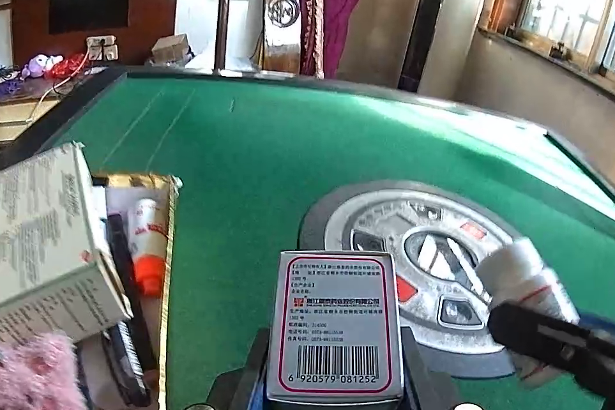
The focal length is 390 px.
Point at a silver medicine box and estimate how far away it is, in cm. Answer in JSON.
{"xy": [334, 320], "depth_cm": 9.9}
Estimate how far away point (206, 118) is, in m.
0.442
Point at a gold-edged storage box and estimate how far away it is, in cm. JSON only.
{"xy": [167, 218], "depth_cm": 23.2}
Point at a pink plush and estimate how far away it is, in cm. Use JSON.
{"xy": [21, 394], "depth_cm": 10.2}
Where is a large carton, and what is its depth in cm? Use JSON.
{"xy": [42, 244], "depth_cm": 12.9}
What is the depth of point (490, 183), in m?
0.443
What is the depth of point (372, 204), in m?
0.354
